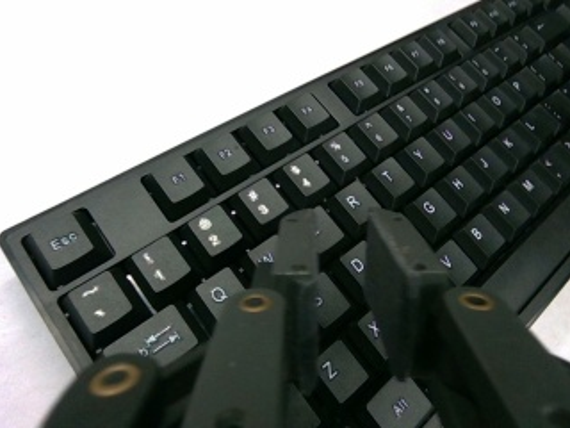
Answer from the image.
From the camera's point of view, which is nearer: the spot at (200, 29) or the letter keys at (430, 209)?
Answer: Pretty sure it's the letter keys at (430, 209).
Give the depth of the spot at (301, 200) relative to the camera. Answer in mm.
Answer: The camera is 136 millimeters from the spot at (301, 200).
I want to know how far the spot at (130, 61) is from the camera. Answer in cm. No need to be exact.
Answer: The camera is 18 centimeters from the spot at (130, 61).
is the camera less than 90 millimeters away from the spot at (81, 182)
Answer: No
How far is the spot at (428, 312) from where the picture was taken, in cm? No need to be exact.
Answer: Around 7 centimeters.
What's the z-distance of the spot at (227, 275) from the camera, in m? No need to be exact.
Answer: Maybe 0.12 meters.
